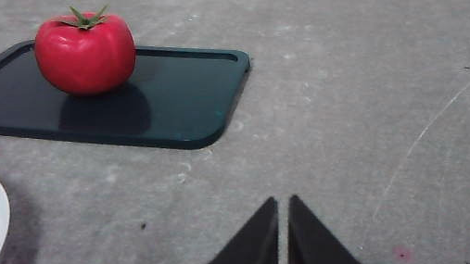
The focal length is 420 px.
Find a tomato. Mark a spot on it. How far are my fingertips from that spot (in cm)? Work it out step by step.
Where the fingertips would meet: pixel (284, 210), depth ≈ 12.3 cm
Tomato: pixel (85, 52), depth ≈ 34.9 cm
Forward = object depth - fingertip depth = 34.9 - 12.3 = 22.6 cm
Right of the fingertips ≈ -16.3 cm
Down from the fingertips ≈ -7.8 cm
Straight-line distance = √(forward² + right² + down²) = √(22.6² + (-16.3)² + (-7.8)²) = 28.9 cm
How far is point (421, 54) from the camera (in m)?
0.466
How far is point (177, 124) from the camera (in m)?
0.348
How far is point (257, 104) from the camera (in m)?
0.382
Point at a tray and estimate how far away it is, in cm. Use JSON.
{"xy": [176, 98], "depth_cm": 38.3}
